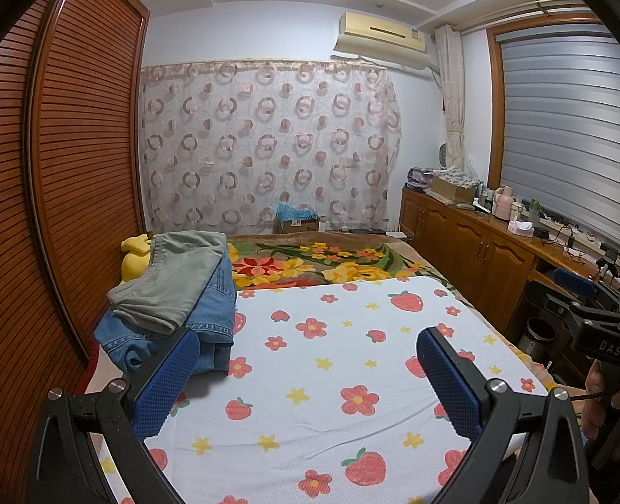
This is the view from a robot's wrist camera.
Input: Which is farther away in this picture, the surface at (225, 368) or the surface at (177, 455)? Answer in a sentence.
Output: Depth comparison of the surface at (225, 368) and the surface at (177, 455): the farther is the surface at (225, 368).
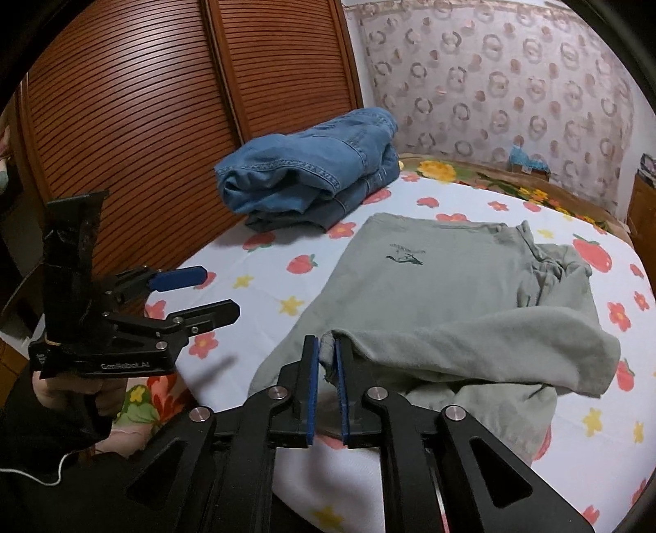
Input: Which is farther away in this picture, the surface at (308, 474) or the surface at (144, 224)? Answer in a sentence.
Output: Depth comparison of the surface at (308, 474) and the surface at (144, 224): the farther is the surface at (144, 224).
